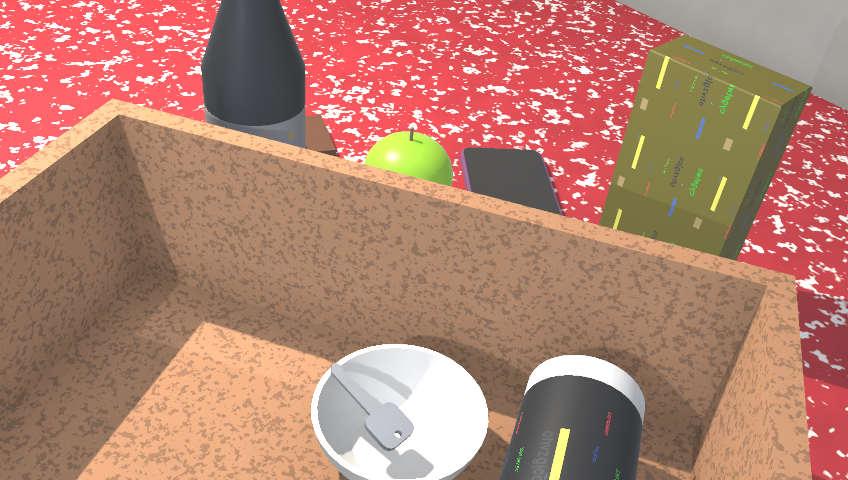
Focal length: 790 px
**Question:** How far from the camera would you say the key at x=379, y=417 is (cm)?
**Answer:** 40.7 centimeters

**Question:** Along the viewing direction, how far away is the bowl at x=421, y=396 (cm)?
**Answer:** 44.1 centimeters

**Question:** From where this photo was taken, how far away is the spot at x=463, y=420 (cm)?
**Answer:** 42.3 centimeters

